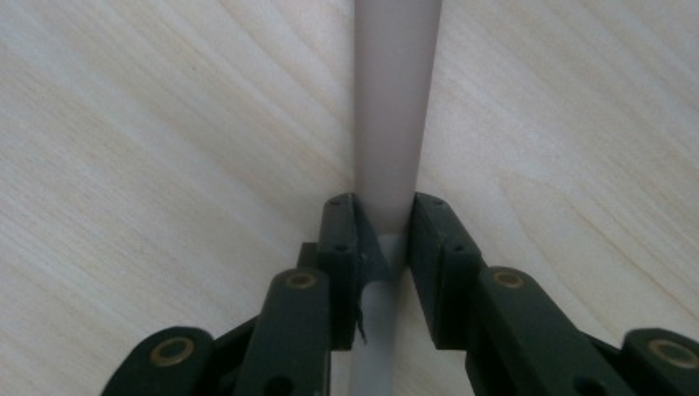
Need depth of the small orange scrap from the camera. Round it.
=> Not in the image.
From the camera, how far is the point at (112, 327)? Roughly is fine.
=> 121 mm.
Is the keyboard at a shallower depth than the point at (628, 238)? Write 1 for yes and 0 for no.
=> No keyboard in this image.
Point to the pale handle.
=> (394, 116)
